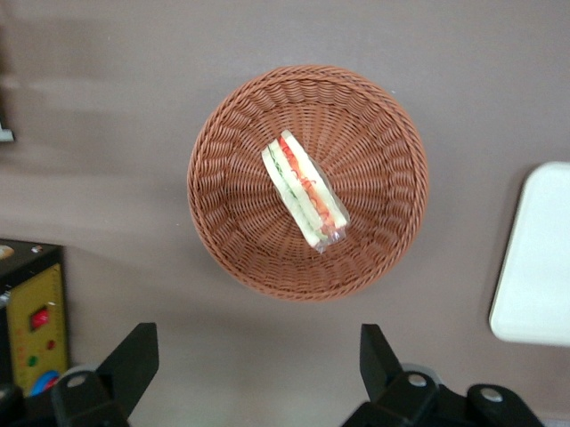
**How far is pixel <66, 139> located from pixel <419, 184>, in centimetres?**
46.7 centimetres.

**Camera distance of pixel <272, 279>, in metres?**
0.467 metres.

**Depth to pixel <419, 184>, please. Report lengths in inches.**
16.2 inches.

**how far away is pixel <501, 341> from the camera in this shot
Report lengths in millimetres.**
530 millimetres.

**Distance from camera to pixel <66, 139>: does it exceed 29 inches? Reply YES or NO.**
NO.

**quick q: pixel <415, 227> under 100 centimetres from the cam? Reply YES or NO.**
YES.

